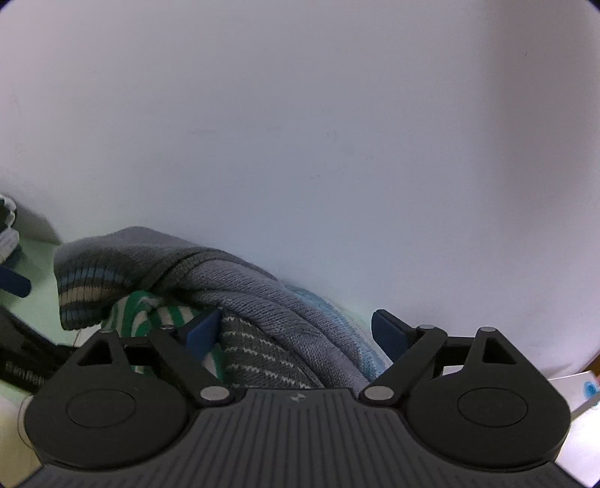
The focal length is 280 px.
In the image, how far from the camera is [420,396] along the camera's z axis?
0.054 m

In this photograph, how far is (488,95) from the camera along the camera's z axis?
0.198m

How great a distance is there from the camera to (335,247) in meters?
0.304

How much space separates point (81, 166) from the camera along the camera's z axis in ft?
0.786

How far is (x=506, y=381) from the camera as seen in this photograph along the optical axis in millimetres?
51

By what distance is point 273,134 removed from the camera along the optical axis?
0.234 metres

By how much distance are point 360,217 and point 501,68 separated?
22.4 cm

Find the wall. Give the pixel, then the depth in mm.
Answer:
[300, 150], 243 mm

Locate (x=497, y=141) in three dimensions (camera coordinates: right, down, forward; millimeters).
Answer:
(208, -110, 224)

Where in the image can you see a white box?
(574, 390)

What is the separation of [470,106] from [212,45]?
0.796ft

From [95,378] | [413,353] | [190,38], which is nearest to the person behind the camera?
[95,378]

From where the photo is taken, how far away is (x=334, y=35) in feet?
0.595

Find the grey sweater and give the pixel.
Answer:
(263, 300)

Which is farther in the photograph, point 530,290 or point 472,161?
point 530,290

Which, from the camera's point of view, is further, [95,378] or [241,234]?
[241,234]

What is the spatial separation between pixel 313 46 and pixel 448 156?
0.541ft

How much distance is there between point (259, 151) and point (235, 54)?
0.304ft

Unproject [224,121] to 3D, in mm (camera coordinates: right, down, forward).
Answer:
(-67, -110, 226)

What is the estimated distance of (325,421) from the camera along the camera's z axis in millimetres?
49
